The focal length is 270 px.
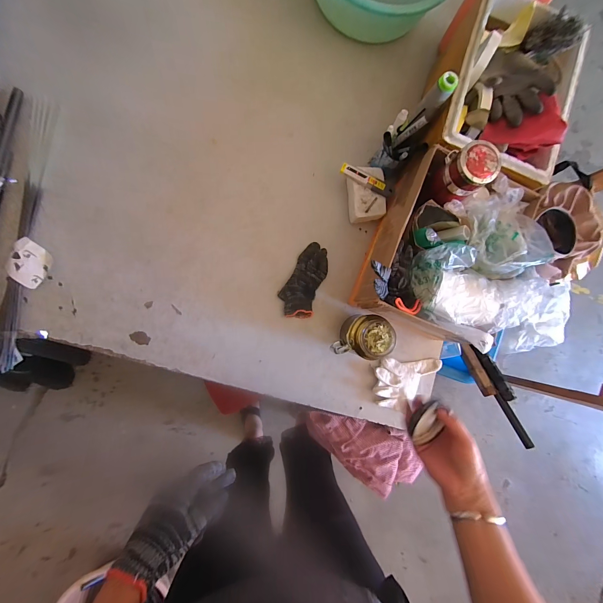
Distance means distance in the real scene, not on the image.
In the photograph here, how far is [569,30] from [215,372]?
911 mm

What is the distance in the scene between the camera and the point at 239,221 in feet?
1.986

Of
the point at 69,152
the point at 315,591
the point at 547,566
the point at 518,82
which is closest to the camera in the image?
the point at 315,591

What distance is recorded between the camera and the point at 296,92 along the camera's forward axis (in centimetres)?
62.7

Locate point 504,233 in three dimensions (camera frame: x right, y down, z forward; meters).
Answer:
(0.356, -0.120, 0.477)

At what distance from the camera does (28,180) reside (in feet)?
1.800

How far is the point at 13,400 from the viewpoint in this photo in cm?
101.9

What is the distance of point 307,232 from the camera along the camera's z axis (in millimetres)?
618

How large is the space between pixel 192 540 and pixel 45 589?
1325 mm

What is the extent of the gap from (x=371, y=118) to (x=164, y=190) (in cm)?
50.3

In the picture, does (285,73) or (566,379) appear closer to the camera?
(285,73)

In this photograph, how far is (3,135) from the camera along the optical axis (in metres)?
0.524

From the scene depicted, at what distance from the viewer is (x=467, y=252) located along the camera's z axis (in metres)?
0.444

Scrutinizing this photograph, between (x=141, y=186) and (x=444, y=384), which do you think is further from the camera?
(x=444, y=384)

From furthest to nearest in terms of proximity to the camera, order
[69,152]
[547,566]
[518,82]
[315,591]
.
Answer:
[547,566] → [69,152] → [518,82] → [315,591]

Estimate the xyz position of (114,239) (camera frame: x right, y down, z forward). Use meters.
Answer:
(-0.397, -0.132, 0.579)

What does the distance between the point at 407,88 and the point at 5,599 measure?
208.9 cm

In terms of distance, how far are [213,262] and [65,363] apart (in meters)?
0.905

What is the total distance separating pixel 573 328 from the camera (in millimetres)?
1363

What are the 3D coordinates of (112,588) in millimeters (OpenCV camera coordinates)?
(-190, 289, 274)

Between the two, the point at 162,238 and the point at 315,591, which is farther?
the point at 162,238

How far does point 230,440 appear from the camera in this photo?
114.0 centimetres

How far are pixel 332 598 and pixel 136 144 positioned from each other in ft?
2.721
